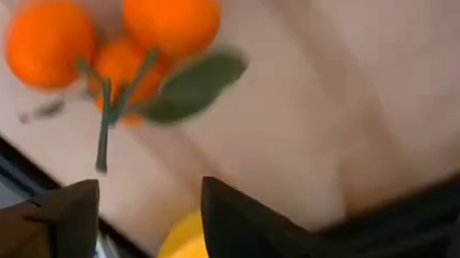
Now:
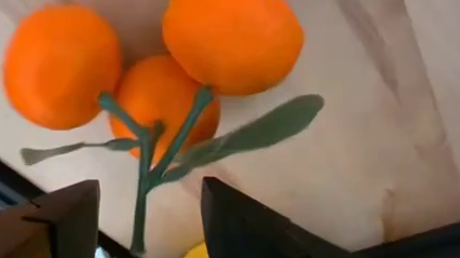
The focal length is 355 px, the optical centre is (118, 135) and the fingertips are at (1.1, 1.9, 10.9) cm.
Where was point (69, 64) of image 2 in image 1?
[54, 40]
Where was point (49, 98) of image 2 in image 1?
[39, 66]
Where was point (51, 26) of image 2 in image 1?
[40, 13]
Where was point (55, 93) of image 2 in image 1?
[44, 62]
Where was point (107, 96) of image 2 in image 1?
[83, 62]
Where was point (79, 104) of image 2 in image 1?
[62, 69]
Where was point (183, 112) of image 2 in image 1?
[136, 68]
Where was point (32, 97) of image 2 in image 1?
[27, 66]
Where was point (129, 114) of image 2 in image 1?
[99, 69]
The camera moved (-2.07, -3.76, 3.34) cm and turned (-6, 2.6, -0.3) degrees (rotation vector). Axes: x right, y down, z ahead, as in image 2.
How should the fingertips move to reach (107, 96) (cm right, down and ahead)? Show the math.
Match in image 1: (83, 62)
Lens distortion: small
With the camera's turn undone = (83, 62) rotated by (6, -2.6, 0.3) degrees = (66, 21)
Disparity in y = 21 - 96 = -75 px
Pixels from centre = 21 - 135 = -114 px
Depth = (focal length * move down - pixels from centre * move ahead) / disparity = (355 * (-3.76) - (-114) * 3.34) / (-75) = (-1334.8 - (-380.76)) / (-75) = -954.04 / (-75) = 12.7 cm
Right of the camera = (x - centre x) * depth / focal length = (107 - 118) * 12.7 / 355 = -0.4 cm
Down from the camera = (y - centre y) * depth / focal length = (96 - 135) * 12.7 / 355 = -1.4 cm
From the fingertips = (right, down, depth) - fingertips = (-0.4, -1.4, 12.7) - (1.1, 1.9, 10.9) = (-1.5, -3.3, 1.8) cm
Between the fingers? no
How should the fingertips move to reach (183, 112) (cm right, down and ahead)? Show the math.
Match in image 1: (136, 68)
Lens distortion: small
With the camera's turn undone = (136, 68) rotated by (6, -2.6, 0.3) degrees = (121, 29)
Disparity in y = 29 - 112 = -83 px
Pixels from centre = 29 - 135 = -106 px
Depth = (focal length * move down - pixels from centre * move ahead) / disparity = (355 * (-3.76) - (-106) * 3.34) / (-83) = (-1334.8 - (-354.04)) / (-83) = -980.76 / (-83) = 11.8 cm
Right of the camera = (x - centre x) * depth / focal length = (183 - 118) * 11.8 / 355 = 2.2 cm
Down from the camera = (y - centre y) * depth / focal length = (112 - 135) * 11.8 / 355 = -0.8 cm
From the fingertips = (right, down, depth) - fingertips = (2.2, -0.8, 11.8) - (1.1, 1.9, 10.9) = (1.1, -2.7, 0.9) cm
Between the fingers? no
